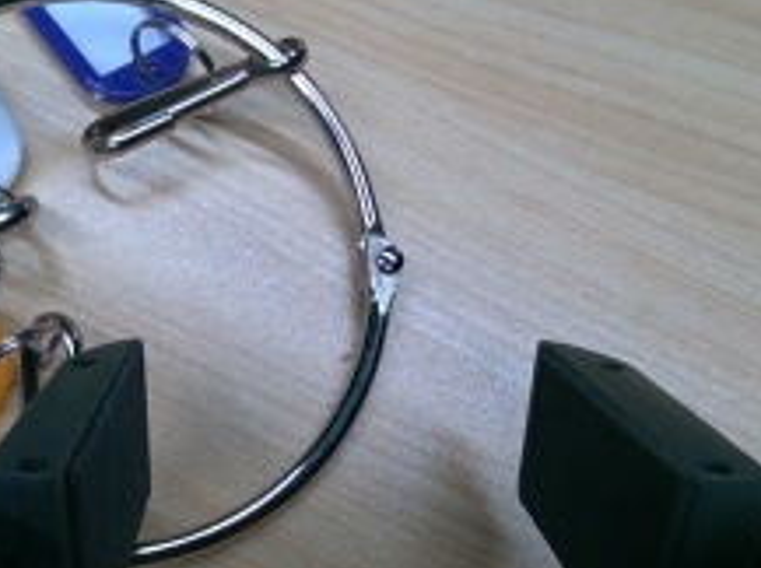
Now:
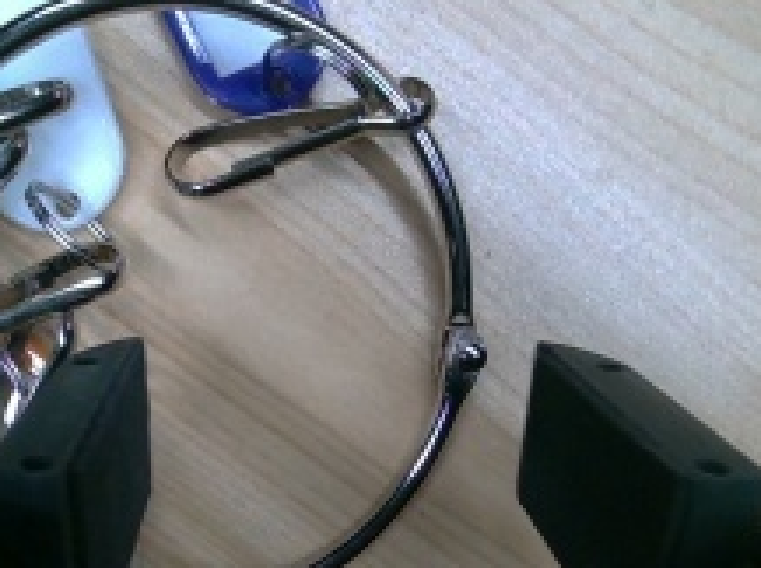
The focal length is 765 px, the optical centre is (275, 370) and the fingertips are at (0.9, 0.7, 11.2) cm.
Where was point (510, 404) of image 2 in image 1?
[434, 315]
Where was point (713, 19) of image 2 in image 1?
out of view
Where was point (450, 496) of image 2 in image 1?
[393, 407]
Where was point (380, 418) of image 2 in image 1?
[306, 342]
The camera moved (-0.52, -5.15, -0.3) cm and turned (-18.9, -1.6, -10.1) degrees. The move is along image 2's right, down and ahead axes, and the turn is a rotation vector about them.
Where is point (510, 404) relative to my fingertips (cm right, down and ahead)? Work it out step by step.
Match in image 1: (434, 315)
Lens distortion: small
Without the rotation = (434, 315) rotated by (18.9, 1.6, 10.1) degrees = (501, 80)
Parallax in y = 80 - 404 = -324 px
Pixels from centre = 80 - 370 = -290 px
Depth = (focal length · move down - pixels from centre · move ahead) / parallax = (765 · (-5.15) - (-290) · (-0.3)) / (-324) = (-3939.75 - 87) / (-324) = -4026.75 / (-324) = 12.4 cm
Right of the camera = (x - centre x) · depth / focal length = (510 - 275) · 12.4 / 765 = 3.8 cm
Down from the camera = (y - centre y) · depth / focal length = (404 - 370) · 12.4 / 765 = 0.6 cm
Offset = (right, down, depth) - fingertips = (3.8, 0.6, 12.4) - (0.9, 0.7, 11.2) = (2.9, -0.1, 1.2) cm
Would the fingertips close on that exact spot? maybe
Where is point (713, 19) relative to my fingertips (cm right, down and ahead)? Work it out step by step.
Match in image 1: out of view, so can't triangulate
Depth by eye ≈ 11.8 cm
Right of the camera = (x - centre x) · depth / focal length = (713 - 275) · 11.8 / 765 = 6.8 cm
Down from the camera = (y - centre y) · depth / focal length = (19 - 370) · 11.8 / 765 = -5.4 cm
Offset = (right, down, depth) - fingertips = (6.8, -5.4, 11.8) - (0.9, 0.7, 11.2) = (5.9, -6.1, 0.6) cm
Would the fingertips close on that exact spot? no
